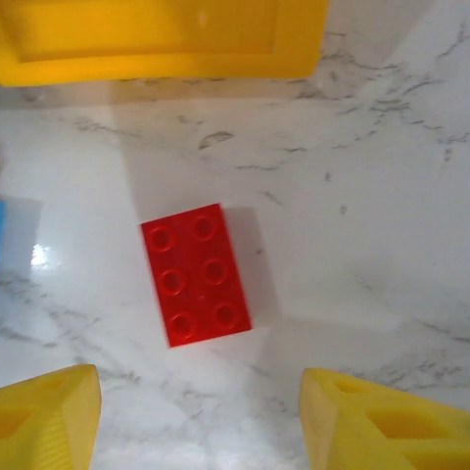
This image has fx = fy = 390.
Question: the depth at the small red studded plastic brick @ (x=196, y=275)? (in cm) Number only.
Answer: 13.9

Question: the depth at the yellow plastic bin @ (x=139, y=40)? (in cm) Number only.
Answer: 13.0

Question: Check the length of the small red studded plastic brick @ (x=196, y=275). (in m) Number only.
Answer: 0.046

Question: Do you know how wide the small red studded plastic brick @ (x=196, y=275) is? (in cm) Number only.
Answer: 3.0

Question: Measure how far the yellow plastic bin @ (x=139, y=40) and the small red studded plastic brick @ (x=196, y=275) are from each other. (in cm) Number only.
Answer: 8.4

